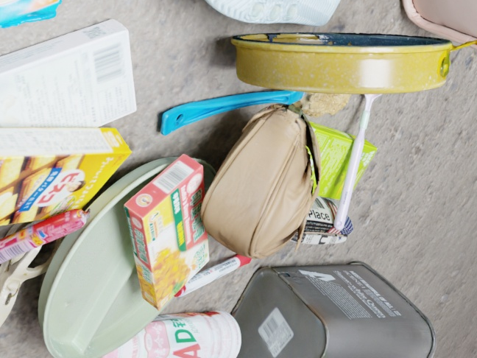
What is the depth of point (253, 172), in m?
0.641
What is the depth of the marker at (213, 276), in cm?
78.6
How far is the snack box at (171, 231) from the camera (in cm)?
64.5
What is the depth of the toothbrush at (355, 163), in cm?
83.9
